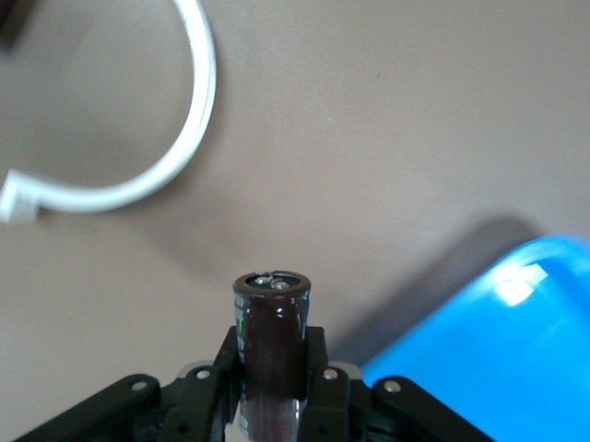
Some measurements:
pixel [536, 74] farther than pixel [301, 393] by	3.7 inches
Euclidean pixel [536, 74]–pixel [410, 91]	3.1 inches
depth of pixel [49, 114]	8.7 inches
